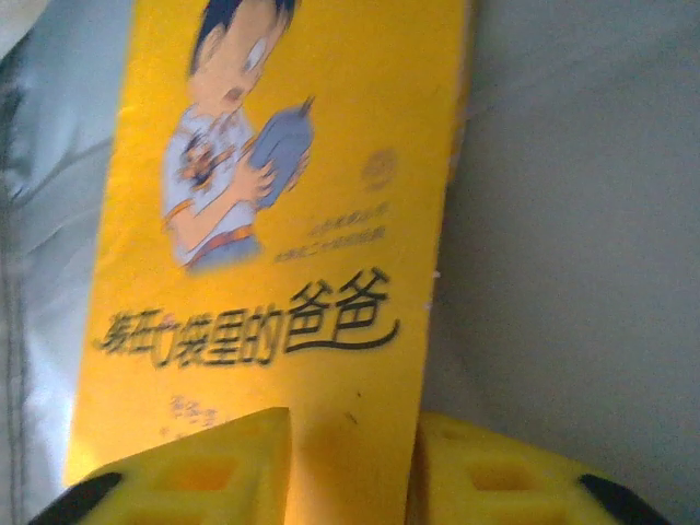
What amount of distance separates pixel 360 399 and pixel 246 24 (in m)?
0.124

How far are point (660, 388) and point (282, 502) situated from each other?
7.2 centimetres

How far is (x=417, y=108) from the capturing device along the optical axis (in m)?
0.093

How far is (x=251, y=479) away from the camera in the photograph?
63 mm

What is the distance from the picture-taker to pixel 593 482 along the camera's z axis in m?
0.062

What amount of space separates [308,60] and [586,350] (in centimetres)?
10.0

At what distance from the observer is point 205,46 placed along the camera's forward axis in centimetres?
15.3

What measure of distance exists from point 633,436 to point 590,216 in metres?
0.041

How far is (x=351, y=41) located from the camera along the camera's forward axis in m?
0.109

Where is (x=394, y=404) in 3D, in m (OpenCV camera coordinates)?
(0.009, 0.028, 0.086)

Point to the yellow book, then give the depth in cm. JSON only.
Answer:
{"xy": [296, 219], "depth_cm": 11.3}

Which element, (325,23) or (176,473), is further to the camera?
(325,23)

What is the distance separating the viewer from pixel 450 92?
0.292 ft

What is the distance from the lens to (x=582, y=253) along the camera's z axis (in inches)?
3.27

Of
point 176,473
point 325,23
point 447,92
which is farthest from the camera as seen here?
point 325,23

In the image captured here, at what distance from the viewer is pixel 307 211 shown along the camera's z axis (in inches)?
4.39

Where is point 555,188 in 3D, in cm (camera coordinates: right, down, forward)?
(4.1, -1.6, 8.6)

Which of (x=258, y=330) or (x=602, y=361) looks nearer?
(x=602, y=361)
